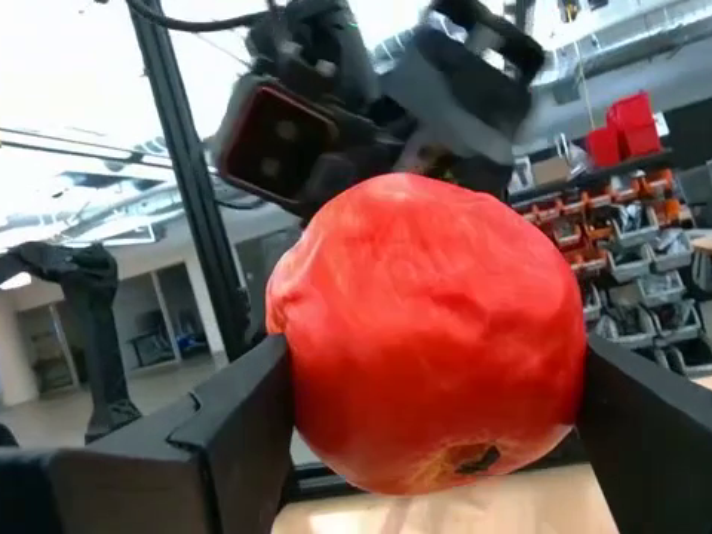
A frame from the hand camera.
**Question:** Please compute the straight-line distance between pixel 120,212 and the apple near 424,334.
**Answer:** 216.0 inches

**Question:** If you stretched a string from pixel 401,347 straight to pixel 156,278, how long would it be?
**Answer:** 211.4 inches

**Question:** the depth at pixel 499,456?
**Answer:** 3.7 inches

**Question:** What distance is pixel 401,347 from the camera at?
**Answer:** 3.3 inches

**Question:** Find the distance between the apple near 424,334 and the camera.
**Answer:** 3.3 inches

**Question:** what is distance of pixel 617,337 to the camera
**Answer:** 75.4 inches

**Question:** Do you think pixel 174,241 or pixel 561,355 is closer to the camera?
**Answer:** pixel 561,355

